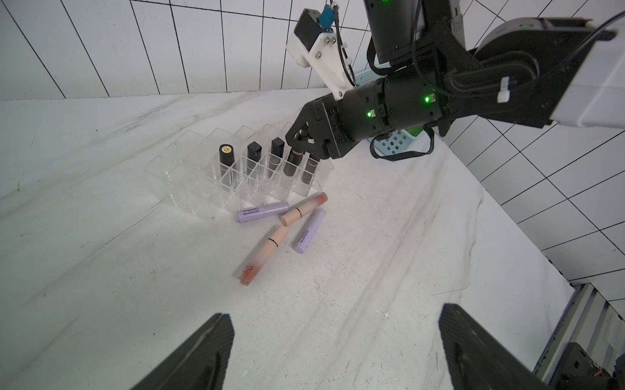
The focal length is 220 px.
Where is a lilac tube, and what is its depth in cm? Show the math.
Location: (309, 233)
Opposite edges: (297, 252), (323, 209)
Size in the image = √((323 - 297)² + (252 - 209)²) = 50 px
Real size ≈ 8.4 cm
Depth = focal length × real size / size in the image = 220 × 8.4 / 50 = 37.0 cm
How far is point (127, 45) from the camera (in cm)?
35.2
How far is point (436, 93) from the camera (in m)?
0.175
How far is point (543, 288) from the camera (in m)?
0.469
